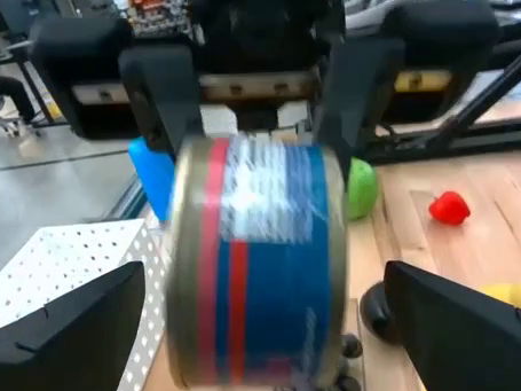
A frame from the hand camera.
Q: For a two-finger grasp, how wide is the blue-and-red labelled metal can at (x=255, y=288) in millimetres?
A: 42 mm
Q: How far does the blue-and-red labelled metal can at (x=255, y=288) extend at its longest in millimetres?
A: 67 mm
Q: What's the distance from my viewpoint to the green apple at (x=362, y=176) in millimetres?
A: 482 mm
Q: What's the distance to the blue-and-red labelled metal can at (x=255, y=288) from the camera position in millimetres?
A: 88 mm
